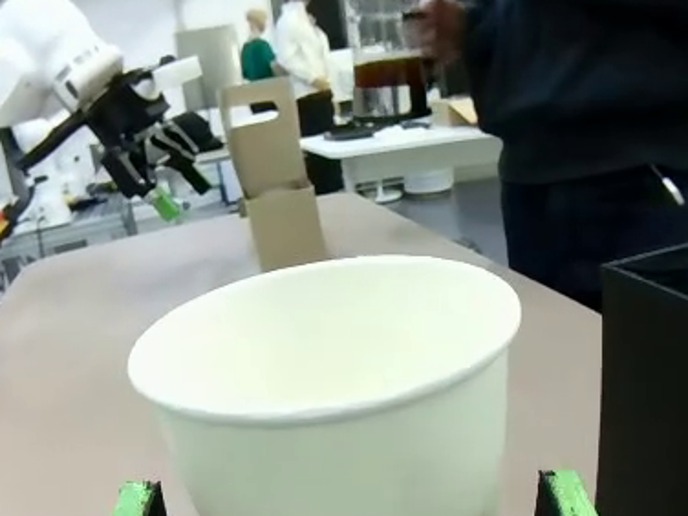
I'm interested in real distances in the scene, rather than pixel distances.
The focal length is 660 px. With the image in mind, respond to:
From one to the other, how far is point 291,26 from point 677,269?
4.548 metres

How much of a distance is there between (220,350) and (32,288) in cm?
86.1

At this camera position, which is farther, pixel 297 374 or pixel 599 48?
pixel 599 48

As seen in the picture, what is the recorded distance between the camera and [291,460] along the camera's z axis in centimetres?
11.4

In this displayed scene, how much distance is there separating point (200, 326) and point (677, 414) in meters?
0.149

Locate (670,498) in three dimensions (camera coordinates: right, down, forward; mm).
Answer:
(113, 80, 200)

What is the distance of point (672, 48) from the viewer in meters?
0.531

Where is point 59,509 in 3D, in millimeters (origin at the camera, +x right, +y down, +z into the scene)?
(-175, 152, 364)

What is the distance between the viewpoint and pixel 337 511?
117 mm

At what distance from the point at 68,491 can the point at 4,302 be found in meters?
0.571

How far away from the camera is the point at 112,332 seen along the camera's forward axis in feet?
2.183

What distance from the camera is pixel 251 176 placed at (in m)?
0.856

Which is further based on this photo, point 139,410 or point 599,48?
point 599,48

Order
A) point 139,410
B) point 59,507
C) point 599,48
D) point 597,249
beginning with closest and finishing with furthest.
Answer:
point 59,507 < point 139,410 < point 599,48 < point 597,249

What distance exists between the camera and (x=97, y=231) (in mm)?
2404

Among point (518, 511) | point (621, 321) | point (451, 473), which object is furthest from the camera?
point (518, 511)

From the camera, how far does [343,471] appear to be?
114 millimetres

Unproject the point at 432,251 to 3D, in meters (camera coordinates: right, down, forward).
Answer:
(0.103, -0.008, 0.775)

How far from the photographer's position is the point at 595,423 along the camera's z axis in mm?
377

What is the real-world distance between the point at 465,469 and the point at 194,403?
0.178 ft

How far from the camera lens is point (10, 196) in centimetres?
299.1

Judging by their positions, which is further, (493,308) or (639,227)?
(639,227)

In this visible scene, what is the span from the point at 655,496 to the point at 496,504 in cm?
10.3
